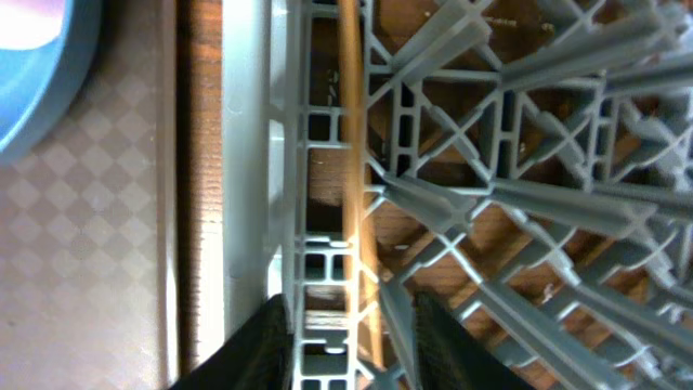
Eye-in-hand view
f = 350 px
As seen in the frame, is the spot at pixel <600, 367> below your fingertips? Yes.
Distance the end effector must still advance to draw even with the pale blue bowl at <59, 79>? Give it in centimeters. 6.4 cm.
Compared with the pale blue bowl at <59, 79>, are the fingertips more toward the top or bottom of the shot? Bottom.
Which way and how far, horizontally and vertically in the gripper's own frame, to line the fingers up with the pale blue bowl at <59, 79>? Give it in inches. Left by 4.2 in and up by 2.2 in.
